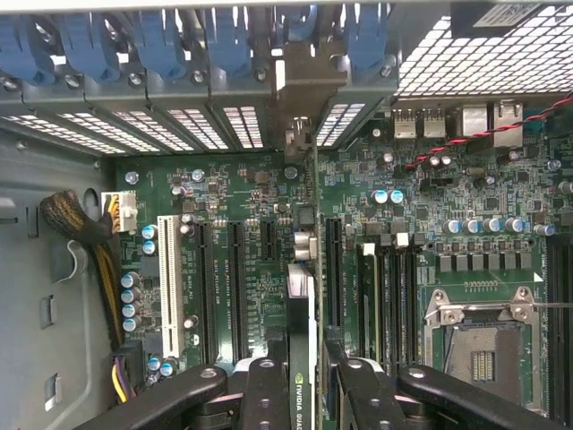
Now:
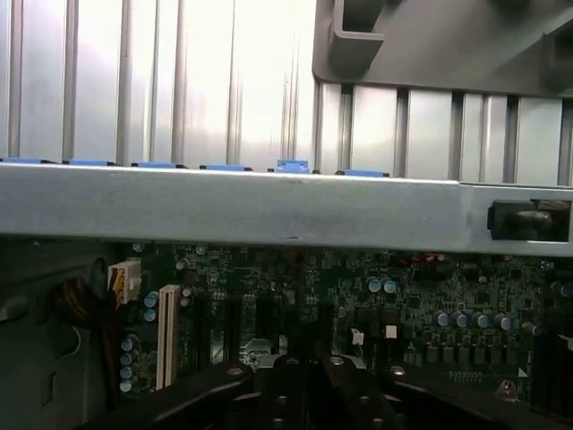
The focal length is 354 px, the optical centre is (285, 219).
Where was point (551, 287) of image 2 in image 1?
[559, 186]
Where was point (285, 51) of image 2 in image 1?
out of view
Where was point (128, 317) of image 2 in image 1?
[126, 254]
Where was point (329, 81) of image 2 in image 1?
out of view
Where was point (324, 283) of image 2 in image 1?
[329, 201]
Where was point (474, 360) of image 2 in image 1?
[488, 267]
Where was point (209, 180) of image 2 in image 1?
moved
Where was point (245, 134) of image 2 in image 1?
hidden
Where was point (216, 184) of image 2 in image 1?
moved
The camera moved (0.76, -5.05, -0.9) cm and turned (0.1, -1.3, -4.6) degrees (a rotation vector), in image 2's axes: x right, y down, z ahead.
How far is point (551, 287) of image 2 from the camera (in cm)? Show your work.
In image 1: (559, 186)
Lens distortion: small
Without the rotation = (559, 186) rotated by (-0.1, 1.3, 4.6) degrees = (574, 209)
Shift in y = 209 - 287 = -78 px
Pixels from centre = 209 - 219 = -10 px
Depth = (focal length * move down - pixels from centre * move ahead) / shift = (354 * (-5.05) - (-10) * (-0.9)) / (-78) = (-1787.7 - 9) / (-78) = -1796.7 / (-78) = 23.0 cm
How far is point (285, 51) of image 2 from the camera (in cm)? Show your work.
In image 1: out of view, so can't triangulate
Depth by eye: about 24.8 cm
